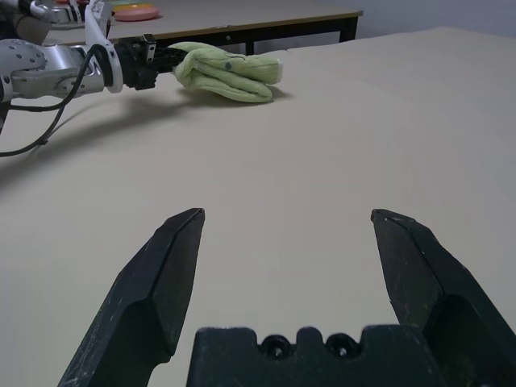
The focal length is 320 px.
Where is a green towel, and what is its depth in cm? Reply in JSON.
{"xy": [237, 76], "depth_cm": 51.1}
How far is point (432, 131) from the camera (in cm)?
43.5
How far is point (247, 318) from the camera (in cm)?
20.6
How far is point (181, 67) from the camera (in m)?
0.479
